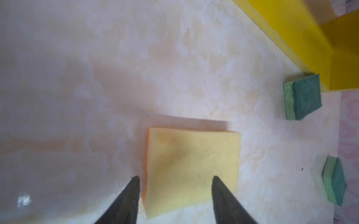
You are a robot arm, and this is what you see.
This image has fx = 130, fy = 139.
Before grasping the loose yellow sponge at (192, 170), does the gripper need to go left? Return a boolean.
False
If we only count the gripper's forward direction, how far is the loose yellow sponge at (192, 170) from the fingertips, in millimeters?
24 mm.
